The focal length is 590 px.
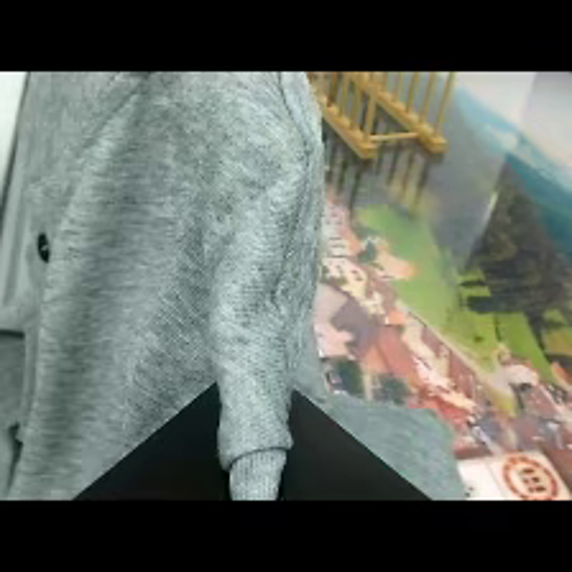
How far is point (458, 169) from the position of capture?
2.510 feet

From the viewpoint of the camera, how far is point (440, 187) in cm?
72.7

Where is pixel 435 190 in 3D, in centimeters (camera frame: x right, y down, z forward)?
(23.1, -15.7, 72.2)

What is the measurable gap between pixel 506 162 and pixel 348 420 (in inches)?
22.33

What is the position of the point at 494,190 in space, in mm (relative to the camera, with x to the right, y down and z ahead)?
(308, -159, 732)

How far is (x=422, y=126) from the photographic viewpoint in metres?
0.866

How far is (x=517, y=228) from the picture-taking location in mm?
664

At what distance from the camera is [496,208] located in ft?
2.287

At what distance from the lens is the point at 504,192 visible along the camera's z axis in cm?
72.7

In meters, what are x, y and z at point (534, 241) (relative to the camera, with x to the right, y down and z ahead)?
(0.316, -0.084, 0.645)

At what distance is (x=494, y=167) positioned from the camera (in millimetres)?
779

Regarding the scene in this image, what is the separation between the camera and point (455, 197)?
2.329 ft

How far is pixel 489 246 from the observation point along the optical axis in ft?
2.069
